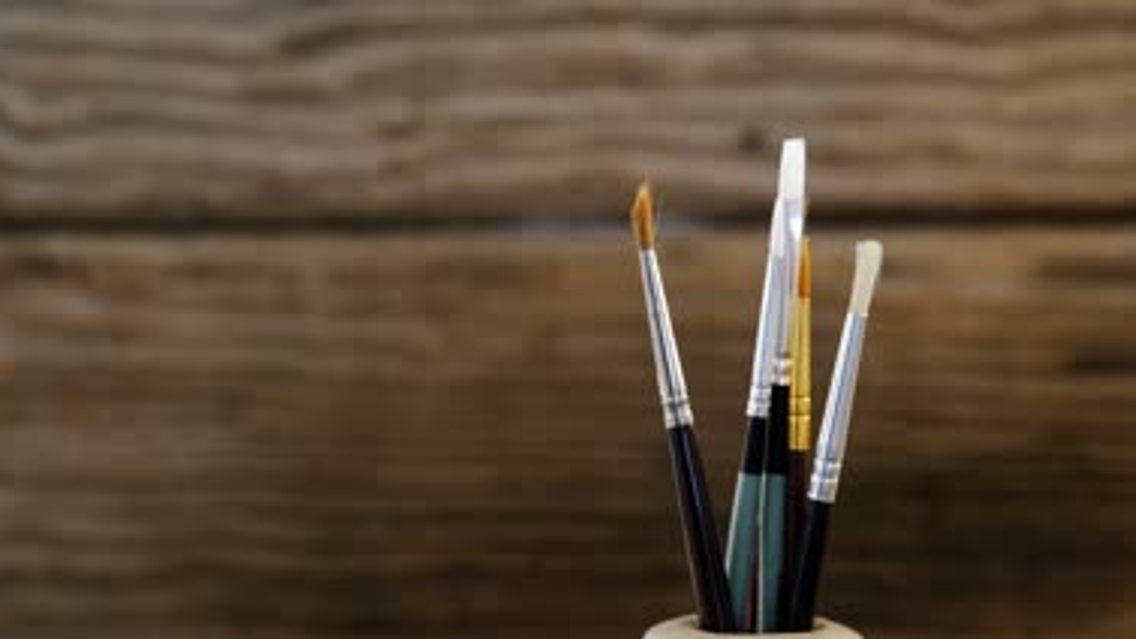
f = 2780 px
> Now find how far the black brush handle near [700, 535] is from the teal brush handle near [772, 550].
1.9cm or so.
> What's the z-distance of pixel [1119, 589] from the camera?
Approximately 83.3cm.
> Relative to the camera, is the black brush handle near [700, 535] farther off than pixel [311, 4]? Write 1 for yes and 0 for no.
0
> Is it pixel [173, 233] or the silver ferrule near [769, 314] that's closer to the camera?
I'd say the silver ferrule near [769, 314].
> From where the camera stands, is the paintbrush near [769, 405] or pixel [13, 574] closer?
It looks like the paintbrush near [769, 405] is nearer.
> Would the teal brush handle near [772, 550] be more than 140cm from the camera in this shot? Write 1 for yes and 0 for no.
0
